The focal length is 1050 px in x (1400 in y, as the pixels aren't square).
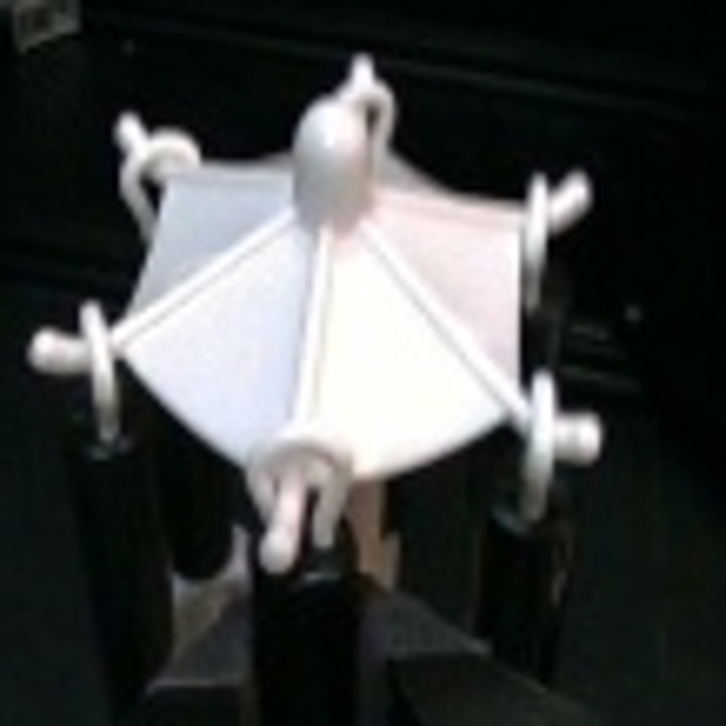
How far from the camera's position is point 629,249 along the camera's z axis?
0.476 meters

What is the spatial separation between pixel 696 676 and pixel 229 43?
368 millimetres

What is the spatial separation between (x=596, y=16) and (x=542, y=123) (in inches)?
2.81

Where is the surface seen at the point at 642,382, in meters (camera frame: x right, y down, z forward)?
(0.114, 0.007, 0.440)

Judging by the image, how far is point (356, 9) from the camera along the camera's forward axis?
619 millimetres

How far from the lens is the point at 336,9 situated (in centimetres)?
61.7

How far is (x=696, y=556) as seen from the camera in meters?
0.395

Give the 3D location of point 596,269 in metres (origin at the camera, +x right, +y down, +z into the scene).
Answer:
(0.106, -0.031, 0.490)

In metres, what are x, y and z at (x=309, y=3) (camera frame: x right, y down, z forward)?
(-0.032, -0.156, 0.622)

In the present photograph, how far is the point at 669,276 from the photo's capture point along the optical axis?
0.456m

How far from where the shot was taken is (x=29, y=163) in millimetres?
521

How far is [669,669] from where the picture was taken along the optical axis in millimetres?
364

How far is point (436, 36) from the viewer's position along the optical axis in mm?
608

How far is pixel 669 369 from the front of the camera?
42.9cm

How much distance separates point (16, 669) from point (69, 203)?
20.8cm

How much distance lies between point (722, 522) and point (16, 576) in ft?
0.870
